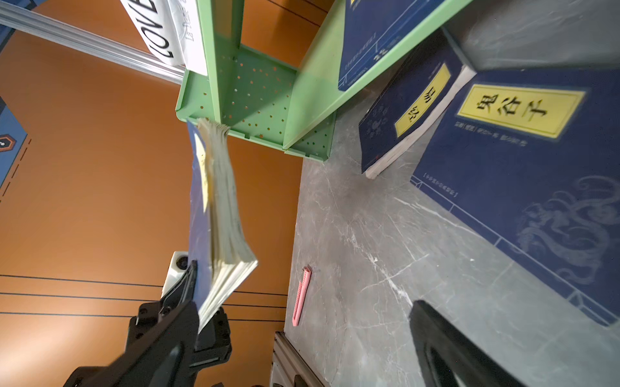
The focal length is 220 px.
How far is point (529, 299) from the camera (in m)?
0.16
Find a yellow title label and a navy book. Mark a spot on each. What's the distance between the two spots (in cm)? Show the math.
Yellow title label: pixel (532, 110), depth ≈ 17.3 cm
Navy book: pixel (377, 22), depth ≈ 18.4 cm
Offset in the image plane ≈ 14.0 cm
Depth offset = 18.4 - 17.3 = 1.1 cm
Straight-line distance = √(offset in the image plane² + depth offset²) = √(14.0² + 1.1²) = 14.0 cm
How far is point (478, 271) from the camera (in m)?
0.20
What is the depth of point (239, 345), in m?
0.65
